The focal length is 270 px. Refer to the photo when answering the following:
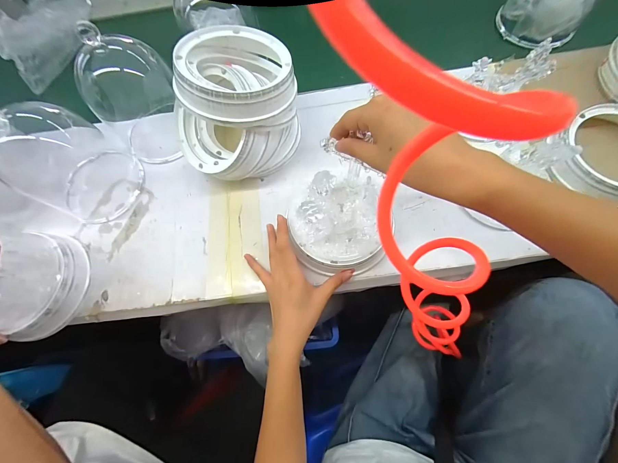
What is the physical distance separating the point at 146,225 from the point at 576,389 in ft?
2.016

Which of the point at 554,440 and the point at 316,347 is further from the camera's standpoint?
the point at 316,347

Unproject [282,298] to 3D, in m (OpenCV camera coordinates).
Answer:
(-0.032, 0.081, 0.329)

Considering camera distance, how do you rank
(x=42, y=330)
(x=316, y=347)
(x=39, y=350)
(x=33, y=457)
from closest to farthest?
(x=33, y=457)
(x=42, y=330)
(x=316, y=347)
(x=39, y=350)

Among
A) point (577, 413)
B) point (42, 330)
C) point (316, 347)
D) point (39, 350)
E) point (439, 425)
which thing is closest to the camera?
point (577, 413)

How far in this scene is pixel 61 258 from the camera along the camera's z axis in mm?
377

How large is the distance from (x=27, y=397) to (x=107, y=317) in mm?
573

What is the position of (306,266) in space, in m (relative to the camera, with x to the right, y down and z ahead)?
(-0.004, 0.049, 0.376)

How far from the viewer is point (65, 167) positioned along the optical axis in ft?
1.534

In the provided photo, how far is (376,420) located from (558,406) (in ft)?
0.795

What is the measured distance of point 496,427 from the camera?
0.375 metres

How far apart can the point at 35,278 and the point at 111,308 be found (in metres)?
0.102

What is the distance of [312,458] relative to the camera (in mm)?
548

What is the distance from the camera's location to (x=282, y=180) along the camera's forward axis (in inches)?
17.04

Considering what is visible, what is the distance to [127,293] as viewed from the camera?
39.1 cm

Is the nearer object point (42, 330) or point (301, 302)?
point (301, 302)

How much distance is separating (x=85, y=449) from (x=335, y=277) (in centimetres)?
53.1

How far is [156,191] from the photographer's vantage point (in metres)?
0.443

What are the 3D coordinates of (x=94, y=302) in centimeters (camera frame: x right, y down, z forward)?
(-30.8, 10.2, 38.9)

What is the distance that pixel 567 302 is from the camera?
333 millimetres

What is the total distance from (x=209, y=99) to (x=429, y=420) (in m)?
0.579

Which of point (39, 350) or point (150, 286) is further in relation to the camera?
point (39, 350)

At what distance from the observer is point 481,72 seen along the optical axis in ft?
1.232
